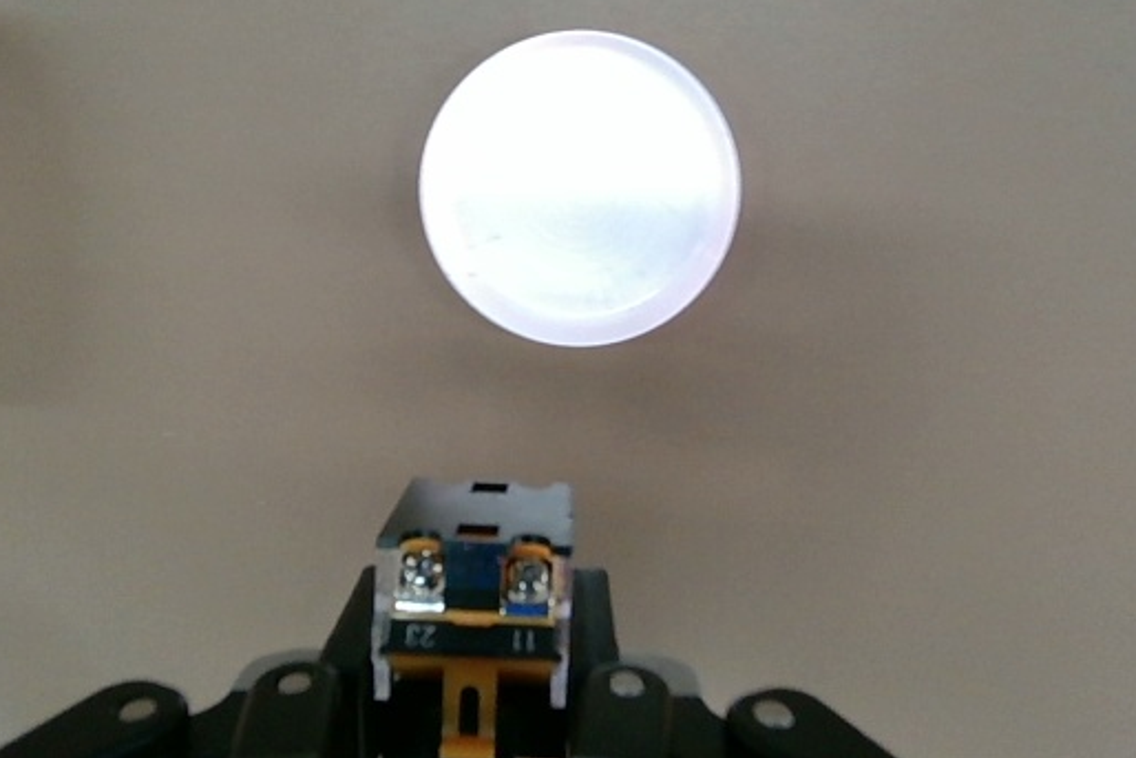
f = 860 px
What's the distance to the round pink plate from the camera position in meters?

0.513 m.

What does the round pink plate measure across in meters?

0.186 m.

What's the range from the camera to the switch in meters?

0.118 m.

